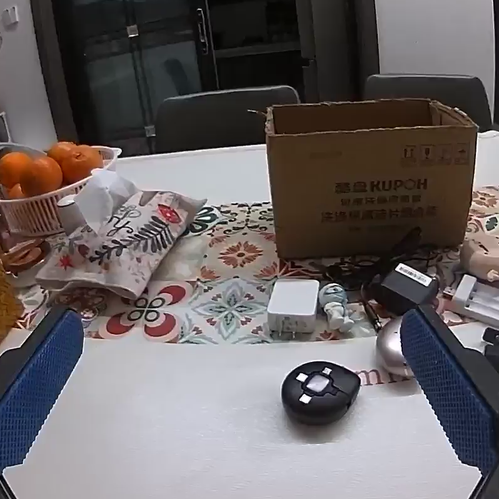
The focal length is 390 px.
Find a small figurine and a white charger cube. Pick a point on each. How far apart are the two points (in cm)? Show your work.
Small figurine: at (337, 306), depth ≈ 33.4 cm
White charger cube: at (293, 306), depth ≈ 34.0 cm
Difference across the image ≈ 4.0 cm
Depth difference = 34.0 - 33.4 = 0.6 cm
Straight-line distance = sqrt(difference across the image^2 + depth difference^2) = sqrt(4.0^2 + 0.6^2) = 4.0 cm
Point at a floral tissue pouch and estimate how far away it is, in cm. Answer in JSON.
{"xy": [121, 243], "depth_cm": 40.9}
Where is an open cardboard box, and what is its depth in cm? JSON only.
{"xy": [371, 181], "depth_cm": 38.0}
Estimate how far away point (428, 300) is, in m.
0.32
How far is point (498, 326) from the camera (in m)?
0.29
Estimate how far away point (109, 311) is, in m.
0.39
